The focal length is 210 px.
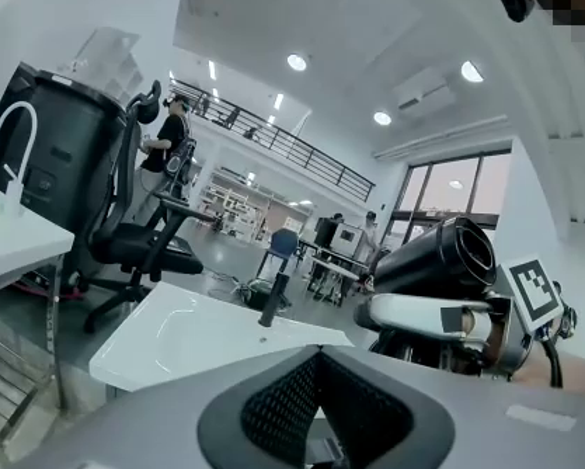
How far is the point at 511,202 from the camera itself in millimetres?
2591

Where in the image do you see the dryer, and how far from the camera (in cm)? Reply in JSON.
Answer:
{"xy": [439, 261], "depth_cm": 14.1}

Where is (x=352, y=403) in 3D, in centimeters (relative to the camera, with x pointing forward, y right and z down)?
(7.3, 2.5, 7.3)

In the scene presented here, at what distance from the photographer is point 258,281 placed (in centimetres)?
198.7

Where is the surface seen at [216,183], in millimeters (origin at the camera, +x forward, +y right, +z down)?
(5771, -2123, -1435)

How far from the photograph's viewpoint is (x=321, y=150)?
622.1 centimetres

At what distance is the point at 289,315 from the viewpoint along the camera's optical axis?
2124 millimetres

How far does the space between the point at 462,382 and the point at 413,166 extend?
23.428ft

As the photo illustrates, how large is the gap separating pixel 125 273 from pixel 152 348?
0.921 meters

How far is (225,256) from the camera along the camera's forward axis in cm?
329.9

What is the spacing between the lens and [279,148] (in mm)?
5984

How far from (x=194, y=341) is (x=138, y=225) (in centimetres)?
108.1

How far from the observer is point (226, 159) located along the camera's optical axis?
222.05 inches

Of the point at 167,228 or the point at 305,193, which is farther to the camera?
the point at 305,193

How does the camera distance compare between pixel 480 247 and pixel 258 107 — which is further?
pixel 258 107

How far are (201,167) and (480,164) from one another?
680.1 centimetres

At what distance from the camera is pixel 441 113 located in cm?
403.6

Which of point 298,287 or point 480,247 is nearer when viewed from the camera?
point 480,247
